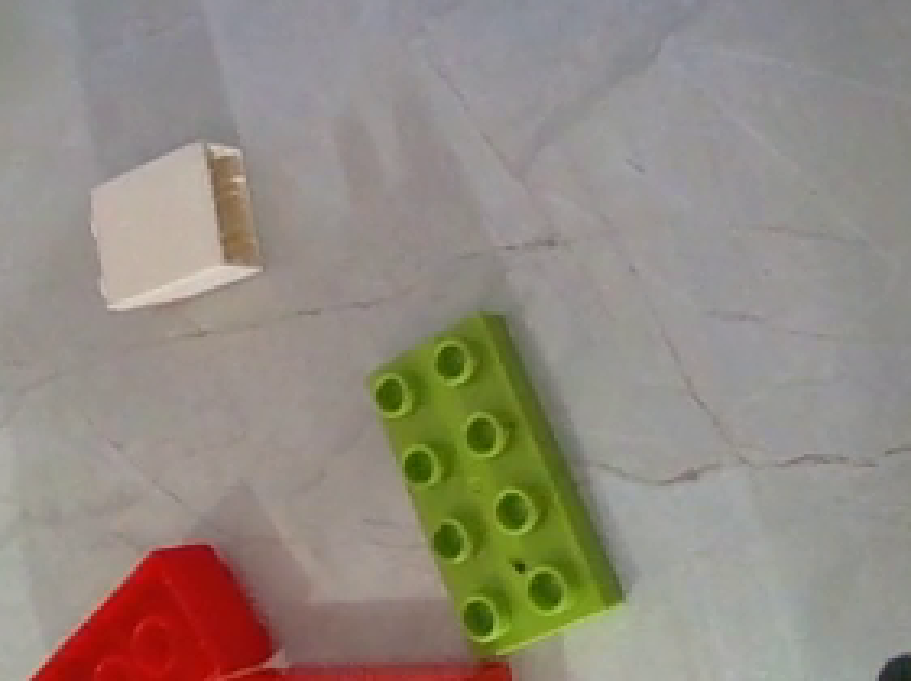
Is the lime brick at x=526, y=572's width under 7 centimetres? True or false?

True

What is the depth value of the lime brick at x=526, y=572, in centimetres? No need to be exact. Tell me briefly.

The distance between the lens and the lime brick at x=526, y=572 is 25 centimetres.

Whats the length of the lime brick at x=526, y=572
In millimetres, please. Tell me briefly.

End to end, the lime brick at x=526, y=572 spans about 61 millimetres.

